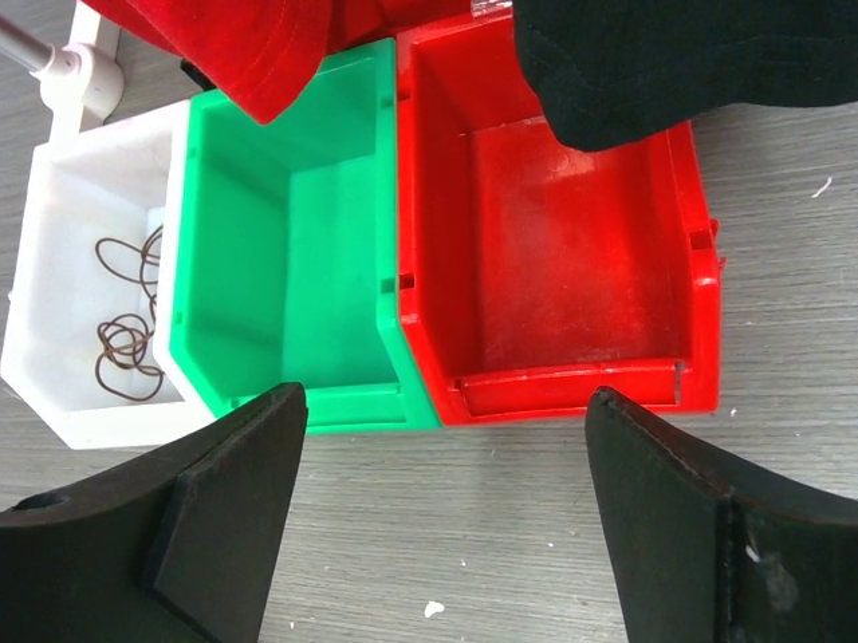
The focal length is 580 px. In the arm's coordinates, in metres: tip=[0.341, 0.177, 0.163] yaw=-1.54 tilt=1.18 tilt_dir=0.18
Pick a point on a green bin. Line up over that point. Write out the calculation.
Green bin: pixel (295, 255)
Spot straight below the gripper: (554, 444)
Offset right in the picture ~ -0.152 m
Offset up in the picture ~ 0.120 m
Picture right, in the arm's axes = (cos(yaw), sin(yaw)) = (cos(-1.54), sin(-1.54)) = (0.031, -1.000)
Picture up, in the arm's axes = (-sin(yaw), cos(yaw)) = (1.000, 0.031)
Move = offset right * picture right + offset up * picture up = -0.152 * (0.031, -1.000) + 0.120 * (1.000, 0.031) = (0.115, 0.156) m
Target = tip + move = (0.341, 0.177) + (0.115, 0.156) = (0.456, 0.333) m
Distance to move = sqrt(0.115**2 + 0.156**2) = 0.194 m
Lined up before moving (within 0.02 m)? 0.194 >= 0.02, so no
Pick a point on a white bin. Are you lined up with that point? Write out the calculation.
White bin: pixel (58, 288)
Spot straight below the gripper: (554, 444)
Offset right in the picture ~ -0.278 m
Offset up in the picture ~ 0.095 m
Picture right, in the arm's axes = (cos(yaw), sin(yaw)) = (cos(-1.54), sin(-1.54)) = (0.031, -1.000)
Picture up, in the arm's axes = (-sin(yaw), cos(yaw)) = (1.000, 0.031)
Move = offset right * picture right + offset up * picture up = -0.278 * (0.031, -1.000) + 0.095 * (1.000, 0.031) = (0.086, 0.281) m
Target = tip + move = (0.341, 0.177) + (0.086, 0.281) = (0.427, 0.458) m
Distance to move = sqrt(0.086**2 + 0.281**2) = 0.294 m
Lined up (within 0.02 m)? 0.294 >= 0.02, so no
